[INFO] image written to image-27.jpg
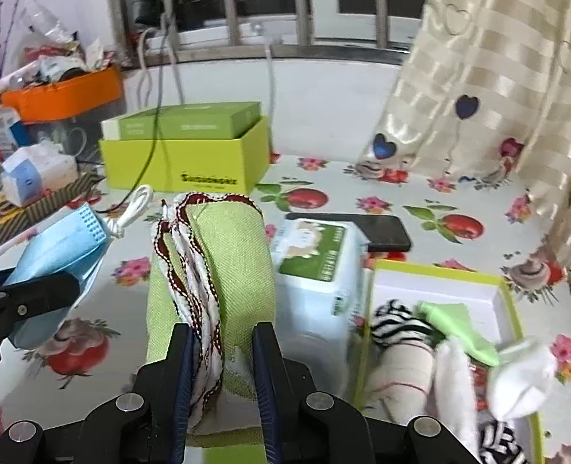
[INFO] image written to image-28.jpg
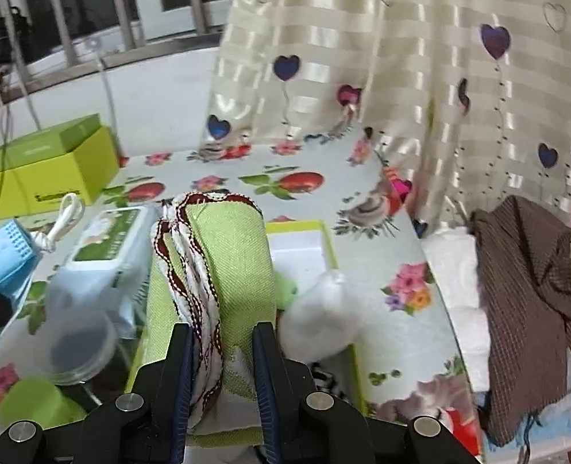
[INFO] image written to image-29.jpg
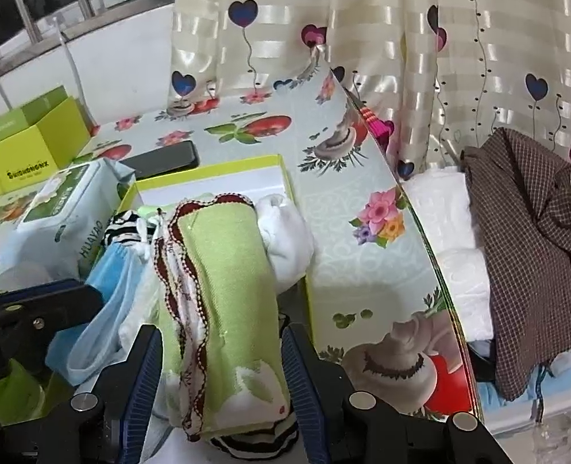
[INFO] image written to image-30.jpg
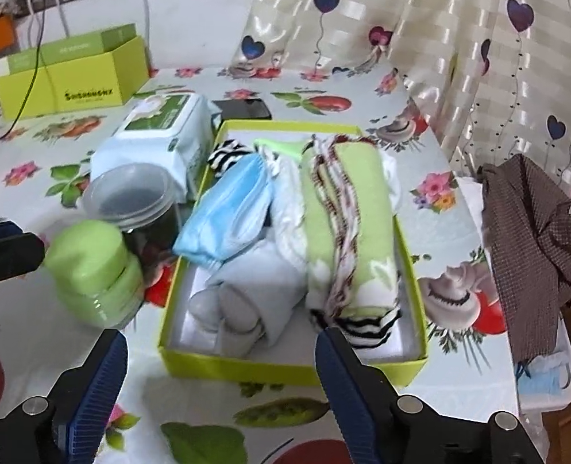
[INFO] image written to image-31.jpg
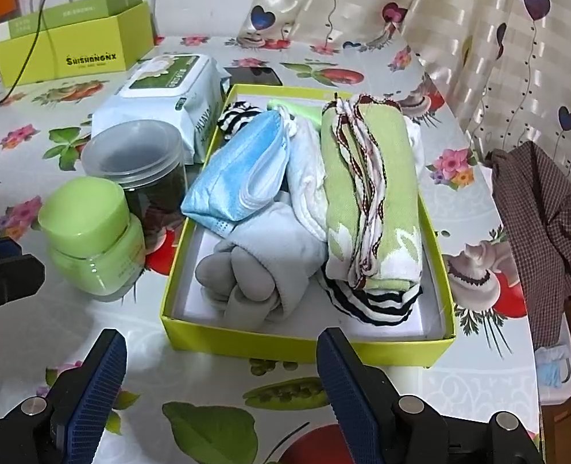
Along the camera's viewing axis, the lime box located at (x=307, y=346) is 164 millimetres out.
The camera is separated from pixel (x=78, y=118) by 359 millimetres.
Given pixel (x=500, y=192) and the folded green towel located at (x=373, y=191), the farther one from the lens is pixel (x=500, y=192).
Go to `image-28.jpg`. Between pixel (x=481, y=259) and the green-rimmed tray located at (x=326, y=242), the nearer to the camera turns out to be the green-rimmed tray located at (x=326, y=242).
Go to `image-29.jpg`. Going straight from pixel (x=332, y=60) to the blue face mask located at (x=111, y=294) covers 498 millimetres.
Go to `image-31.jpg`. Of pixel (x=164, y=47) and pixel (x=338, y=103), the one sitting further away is pixel (x=164, y=47).
